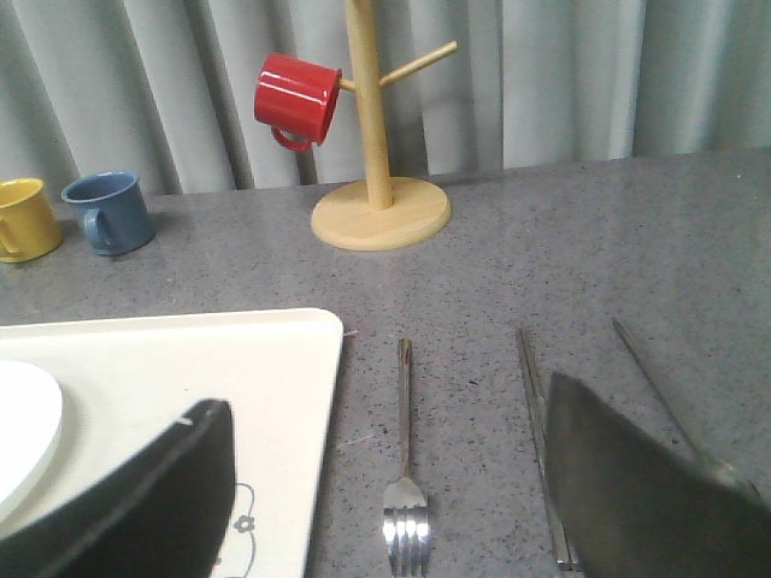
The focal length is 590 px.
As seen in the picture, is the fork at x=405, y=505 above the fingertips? No.
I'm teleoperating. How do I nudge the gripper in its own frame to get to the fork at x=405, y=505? Right: 0.9 cm, then down: 16.8 cm, then forward: 17.1 cm.
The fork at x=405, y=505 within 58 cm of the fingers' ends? Yes.
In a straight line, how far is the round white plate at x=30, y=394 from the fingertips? 40.5 cm.
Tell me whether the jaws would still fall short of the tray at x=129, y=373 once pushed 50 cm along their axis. No.
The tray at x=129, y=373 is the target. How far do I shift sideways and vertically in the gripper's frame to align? Left: 19.6 cm, then down: 15.7 cm.
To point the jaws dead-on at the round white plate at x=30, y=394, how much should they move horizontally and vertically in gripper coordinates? Left: 25.6 cm, then down: 15.9 cm.
